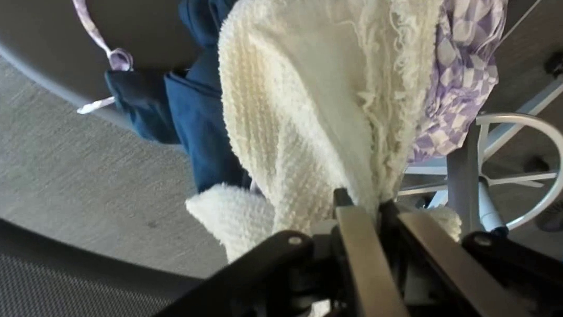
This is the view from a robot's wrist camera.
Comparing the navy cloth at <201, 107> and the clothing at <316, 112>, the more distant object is the navy cloth.
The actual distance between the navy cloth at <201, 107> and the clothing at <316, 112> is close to 159 mm.
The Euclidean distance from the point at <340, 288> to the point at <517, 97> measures 1332 mm.
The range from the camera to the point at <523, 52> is 1107 mm.
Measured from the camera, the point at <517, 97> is 1200 mm away.
